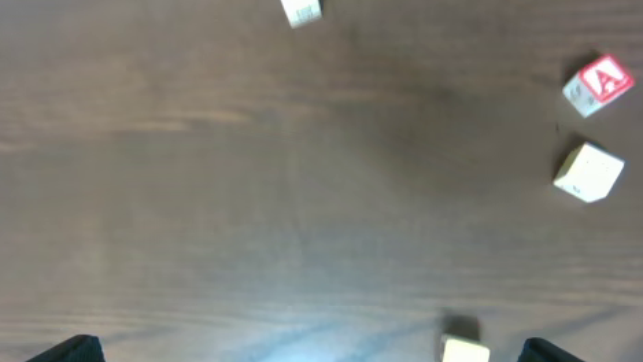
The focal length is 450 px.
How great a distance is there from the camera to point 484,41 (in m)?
0.394

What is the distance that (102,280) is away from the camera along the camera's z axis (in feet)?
1.297

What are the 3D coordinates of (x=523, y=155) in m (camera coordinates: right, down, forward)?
(0.164, -0.020, 0.370)

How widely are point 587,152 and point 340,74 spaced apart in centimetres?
20.6

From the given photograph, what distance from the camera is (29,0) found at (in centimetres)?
46.9

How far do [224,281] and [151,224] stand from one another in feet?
0.288

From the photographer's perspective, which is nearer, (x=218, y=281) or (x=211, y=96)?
(x=218, y=281)

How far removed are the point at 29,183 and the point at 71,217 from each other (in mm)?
61

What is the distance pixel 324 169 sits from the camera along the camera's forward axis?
389mm

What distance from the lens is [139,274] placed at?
39.2 centimetres

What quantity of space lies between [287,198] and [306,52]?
13.5 centimetres

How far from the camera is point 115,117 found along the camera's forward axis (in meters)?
0.427

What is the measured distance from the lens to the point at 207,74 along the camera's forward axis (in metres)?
0.423

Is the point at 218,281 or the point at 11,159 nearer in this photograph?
the point at 218,281

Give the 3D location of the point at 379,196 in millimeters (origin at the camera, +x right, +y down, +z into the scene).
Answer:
(48, 14, 378)

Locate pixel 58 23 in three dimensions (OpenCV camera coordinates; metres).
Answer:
(-0.274, -0.163, 0.458)

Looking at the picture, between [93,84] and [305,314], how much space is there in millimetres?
305

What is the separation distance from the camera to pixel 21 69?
0.453 metres

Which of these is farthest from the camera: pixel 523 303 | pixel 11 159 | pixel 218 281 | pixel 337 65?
pixel 11 159

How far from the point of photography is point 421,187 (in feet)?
1.231

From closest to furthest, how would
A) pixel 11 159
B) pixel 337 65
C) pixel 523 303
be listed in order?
pixel 523 303
pixel 337 65
pixel 11 159

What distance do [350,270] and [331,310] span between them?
36 mm

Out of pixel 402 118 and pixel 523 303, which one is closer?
pixel 523 303
